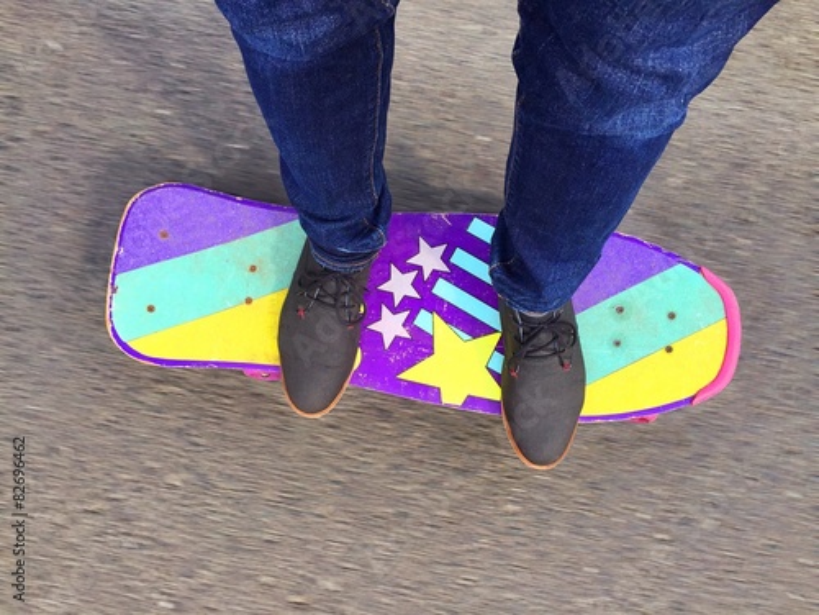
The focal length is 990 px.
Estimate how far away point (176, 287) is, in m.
1.20
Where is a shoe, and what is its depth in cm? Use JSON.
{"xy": [320, 335], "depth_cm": 114.8}
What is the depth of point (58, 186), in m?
1.28
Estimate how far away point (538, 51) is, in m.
0.85
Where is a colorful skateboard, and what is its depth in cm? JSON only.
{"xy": [411, 307], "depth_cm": 119.8}
